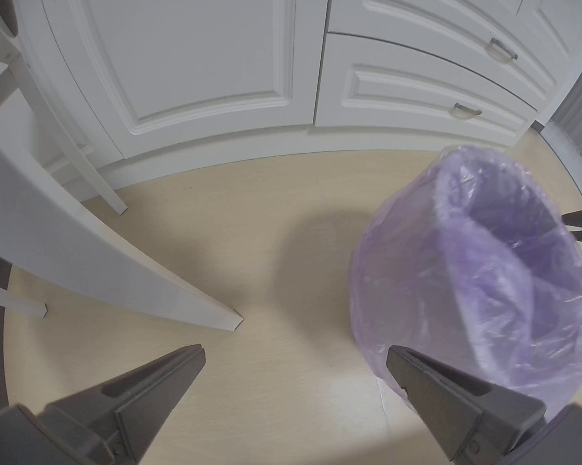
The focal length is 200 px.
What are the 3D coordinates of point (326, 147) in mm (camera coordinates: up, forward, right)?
(204, 460, 84)

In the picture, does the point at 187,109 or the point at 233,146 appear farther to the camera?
the point at 233,146

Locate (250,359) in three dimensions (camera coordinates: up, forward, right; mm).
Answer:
(-190, 265, -62)

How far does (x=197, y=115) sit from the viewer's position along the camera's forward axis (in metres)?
0.324

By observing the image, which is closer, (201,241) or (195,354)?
(195,354)

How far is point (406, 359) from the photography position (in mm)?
67

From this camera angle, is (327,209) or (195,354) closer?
(195,354)

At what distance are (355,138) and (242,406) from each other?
1.883 ft

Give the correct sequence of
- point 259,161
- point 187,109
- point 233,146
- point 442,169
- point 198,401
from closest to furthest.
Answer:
point 442,169, point 198,401, point 187,109, point 233,146, point 259,161

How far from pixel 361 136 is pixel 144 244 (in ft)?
1.741

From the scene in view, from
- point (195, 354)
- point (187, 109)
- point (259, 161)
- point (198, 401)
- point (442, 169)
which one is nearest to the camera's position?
point (195, 354)

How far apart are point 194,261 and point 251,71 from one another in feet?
1.097

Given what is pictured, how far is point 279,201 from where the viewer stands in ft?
1.320

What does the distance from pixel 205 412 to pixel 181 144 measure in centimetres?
48.3

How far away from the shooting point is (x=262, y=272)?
1.089ft

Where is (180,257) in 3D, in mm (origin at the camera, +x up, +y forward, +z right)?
(-42, 340, -202)

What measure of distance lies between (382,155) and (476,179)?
0.386 metres

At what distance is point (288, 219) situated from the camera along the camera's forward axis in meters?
0.382

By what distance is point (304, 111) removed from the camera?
0.361m

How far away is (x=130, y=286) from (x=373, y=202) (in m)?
0.425

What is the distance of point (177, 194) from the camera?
407 mm

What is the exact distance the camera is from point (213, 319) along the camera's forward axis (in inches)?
7.49

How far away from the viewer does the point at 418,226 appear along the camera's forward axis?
4.35 inches
